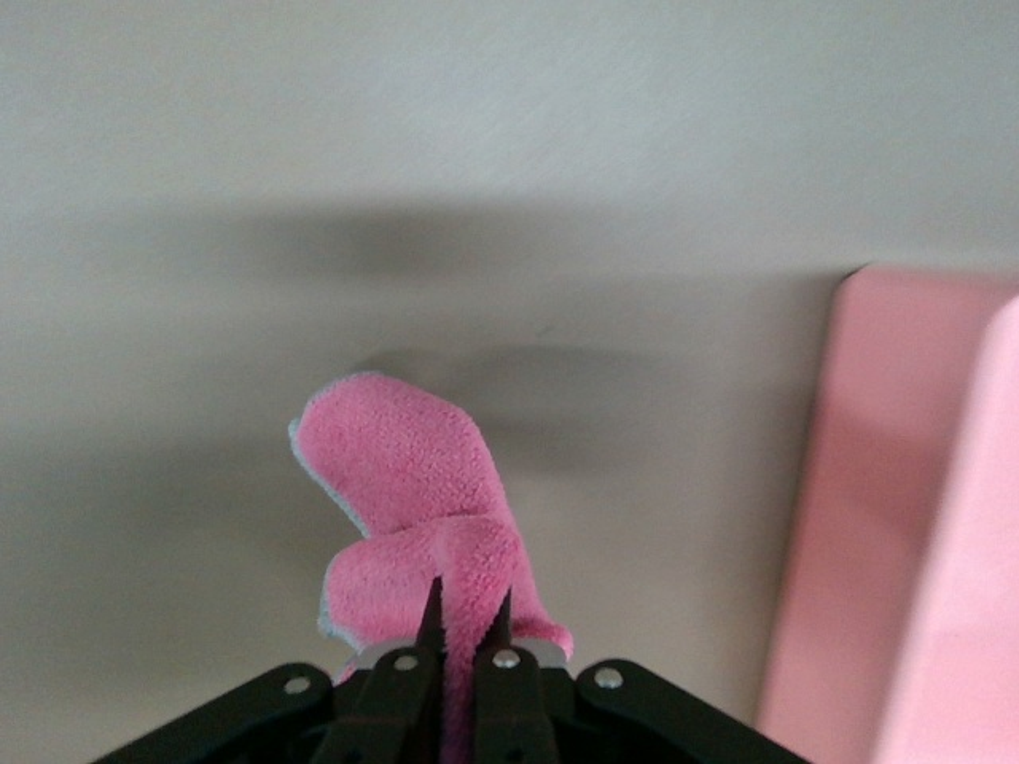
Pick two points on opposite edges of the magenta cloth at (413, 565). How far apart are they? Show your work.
Physical size ≈ 5.6 cm
Opposite edges: (322, 606), (513, 521)
Size in pixels = √((513 − 322)² + (606 − 521)²) = 209 px
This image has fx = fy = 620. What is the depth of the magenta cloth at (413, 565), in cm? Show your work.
Distance from the camera = focal length × physical size / size in pixels = 620 × 5.6 / 209 = 16.6 cm
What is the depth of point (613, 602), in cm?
32.0
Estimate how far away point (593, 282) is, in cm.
26.8
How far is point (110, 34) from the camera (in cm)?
23.1
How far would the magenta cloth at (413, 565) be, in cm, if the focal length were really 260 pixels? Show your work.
Distance from the camera = focal length × physical size / size in pixels = 260 × 5.6 / 209 = 7.0 cm
